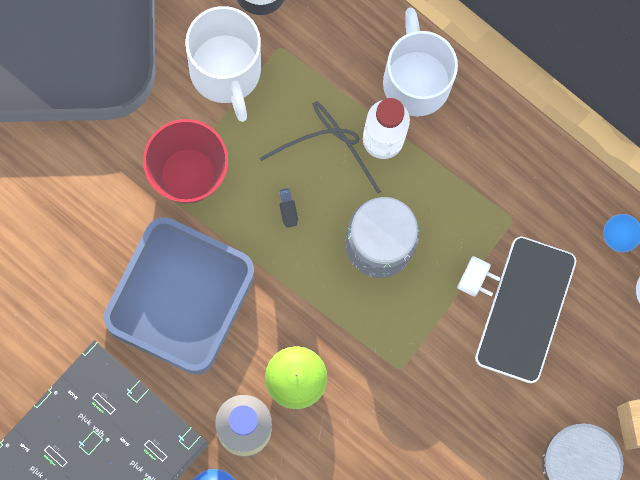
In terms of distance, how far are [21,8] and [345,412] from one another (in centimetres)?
58.7

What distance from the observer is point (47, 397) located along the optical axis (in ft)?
6.681

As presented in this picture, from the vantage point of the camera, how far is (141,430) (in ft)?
6.670

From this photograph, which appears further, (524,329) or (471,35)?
(471,35)

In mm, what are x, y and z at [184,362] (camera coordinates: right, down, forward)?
(-147, 133, 2068)

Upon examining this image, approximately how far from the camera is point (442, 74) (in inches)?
85.43

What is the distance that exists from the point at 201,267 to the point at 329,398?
203 mm

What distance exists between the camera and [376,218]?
2045 millimetres

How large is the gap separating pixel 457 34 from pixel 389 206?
112.1cm

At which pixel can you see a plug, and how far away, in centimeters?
[475,277], 210.9 centimeters

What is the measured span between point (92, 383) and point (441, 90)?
1.690 feet

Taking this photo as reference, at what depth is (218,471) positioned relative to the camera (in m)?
2.048

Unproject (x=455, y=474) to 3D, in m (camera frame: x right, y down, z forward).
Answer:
(0.149, 0.257, 2.095)

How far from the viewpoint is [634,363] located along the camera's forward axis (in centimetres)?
212.2

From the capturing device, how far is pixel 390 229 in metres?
2.044

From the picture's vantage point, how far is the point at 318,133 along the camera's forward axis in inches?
84.77

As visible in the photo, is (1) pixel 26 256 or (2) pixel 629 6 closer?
(1) pixel 26 256

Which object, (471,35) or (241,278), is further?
(471,35)
